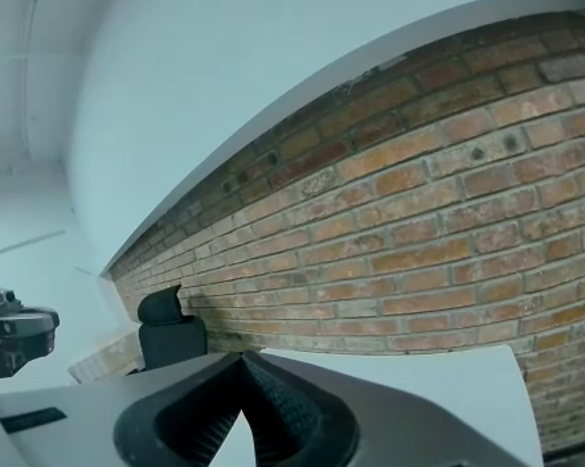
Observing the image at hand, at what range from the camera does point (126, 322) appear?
68.70 inches

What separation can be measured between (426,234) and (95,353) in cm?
220.9

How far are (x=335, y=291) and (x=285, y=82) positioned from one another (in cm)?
51.3

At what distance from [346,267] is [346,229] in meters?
0.101

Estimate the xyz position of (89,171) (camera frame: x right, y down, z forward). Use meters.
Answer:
(-1.419, -0.515, 0.972)

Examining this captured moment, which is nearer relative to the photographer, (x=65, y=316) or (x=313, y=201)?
(x=313, y=201)

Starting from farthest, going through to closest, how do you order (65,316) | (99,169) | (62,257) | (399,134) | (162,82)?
(62,257) → (65,316) → (99,169) → (162,82) → (399,134)

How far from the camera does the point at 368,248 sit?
19.68 inches

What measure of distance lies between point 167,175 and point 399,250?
693 millimetres

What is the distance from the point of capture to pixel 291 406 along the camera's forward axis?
57 mm

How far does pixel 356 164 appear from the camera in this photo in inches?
18.53

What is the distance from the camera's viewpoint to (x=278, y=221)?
0.593 m

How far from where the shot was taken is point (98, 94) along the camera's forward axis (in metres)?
0.694

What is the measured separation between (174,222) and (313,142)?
0.711 metres

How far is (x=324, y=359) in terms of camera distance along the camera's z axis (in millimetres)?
587

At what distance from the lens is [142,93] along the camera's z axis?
0.525 meters

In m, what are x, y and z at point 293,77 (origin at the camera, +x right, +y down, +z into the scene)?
(0.015, -0.293, 0.340)

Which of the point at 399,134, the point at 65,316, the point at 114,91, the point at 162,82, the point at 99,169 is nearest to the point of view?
the point at 399,134

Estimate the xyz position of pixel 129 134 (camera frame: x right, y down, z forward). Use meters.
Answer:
(-0.639, -0.439, 0.618)

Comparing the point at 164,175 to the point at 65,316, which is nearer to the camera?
the point at 164,175

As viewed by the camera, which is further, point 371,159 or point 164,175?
point 164,175

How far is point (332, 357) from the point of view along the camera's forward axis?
583mm

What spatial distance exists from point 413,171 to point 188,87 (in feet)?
1.922
